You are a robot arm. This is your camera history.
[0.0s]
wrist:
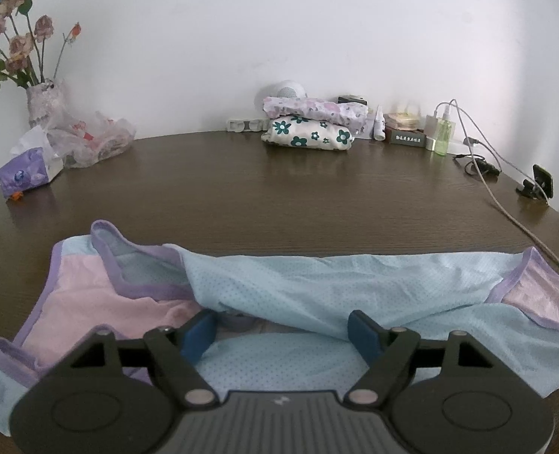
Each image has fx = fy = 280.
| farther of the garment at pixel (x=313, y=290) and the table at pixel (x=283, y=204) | the table |
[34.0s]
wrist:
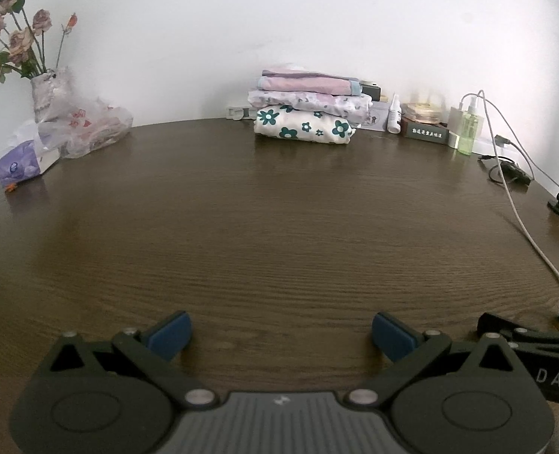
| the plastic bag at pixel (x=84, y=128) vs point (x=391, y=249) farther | the plastic bag at pixel (x=84, y=128) |
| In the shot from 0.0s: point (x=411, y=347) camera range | 3.2 in |
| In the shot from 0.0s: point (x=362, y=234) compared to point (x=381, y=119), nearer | point (x=362, y=234) |
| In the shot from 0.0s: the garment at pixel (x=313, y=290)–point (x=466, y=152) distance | 28.1 in |
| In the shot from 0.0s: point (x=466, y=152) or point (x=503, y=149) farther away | point (x=503, y=149) |
